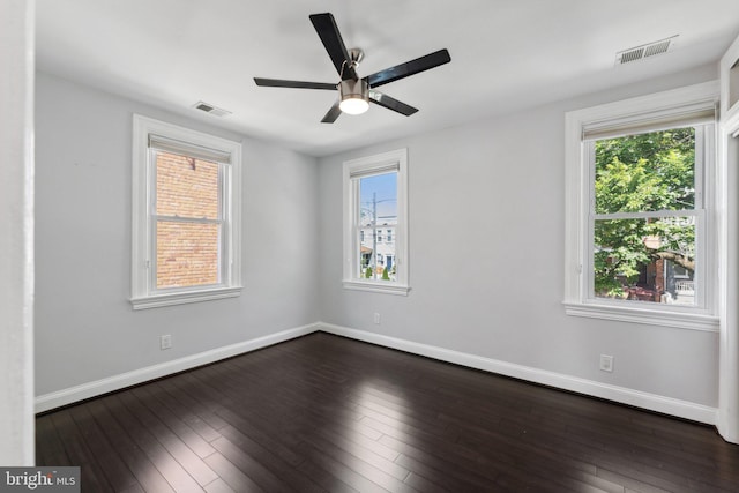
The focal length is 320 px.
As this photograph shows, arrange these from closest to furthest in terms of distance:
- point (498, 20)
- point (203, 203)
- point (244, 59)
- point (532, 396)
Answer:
1. point (498, 20)
2. point (244, 59)
3. point (532, 396)
4. point (203, 203)

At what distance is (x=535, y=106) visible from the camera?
3066 mm

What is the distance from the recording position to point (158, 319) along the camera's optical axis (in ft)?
10.3

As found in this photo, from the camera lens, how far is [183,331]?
131 inches

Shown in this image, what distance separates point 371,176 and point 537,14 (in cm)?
269

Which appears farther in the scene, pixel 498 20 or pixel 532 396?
pixel 532 396

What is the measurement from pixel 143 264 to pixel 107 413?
125 cm

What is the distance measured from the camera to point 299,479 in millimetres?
1857

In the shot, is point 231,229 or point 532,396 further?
point 231,229

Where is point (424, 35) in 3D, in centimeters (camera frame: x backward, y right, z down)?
(-207, 36, -137)

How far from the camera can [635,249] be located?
271cm

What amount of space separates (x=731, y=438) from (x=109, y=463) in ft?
13.3

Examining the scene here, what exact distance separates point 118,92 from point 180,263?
5.41ft

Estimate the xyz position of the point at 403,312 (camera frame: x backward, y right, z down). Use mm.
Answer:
(-3977, 424, 820)

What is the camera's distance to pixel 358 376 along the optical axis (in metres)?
3.22

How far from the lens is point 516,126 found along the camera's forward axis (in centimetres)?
318

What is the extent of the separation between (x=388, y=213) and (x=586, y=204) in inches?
85.3

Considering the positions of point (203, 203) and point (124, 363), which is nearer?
point (124, 363)

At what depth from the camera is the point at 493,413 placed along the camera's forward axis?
8.33 ft

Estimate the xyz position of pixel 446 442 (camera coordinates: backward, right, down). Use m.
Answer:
(-2.17, 0.52, 1.33)

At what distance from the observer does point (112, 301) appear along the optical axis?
9.32 feet

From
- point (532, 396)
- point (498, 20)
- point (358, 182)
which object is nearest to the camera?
point (498, 20)

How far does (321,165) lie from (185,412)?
11.6ft
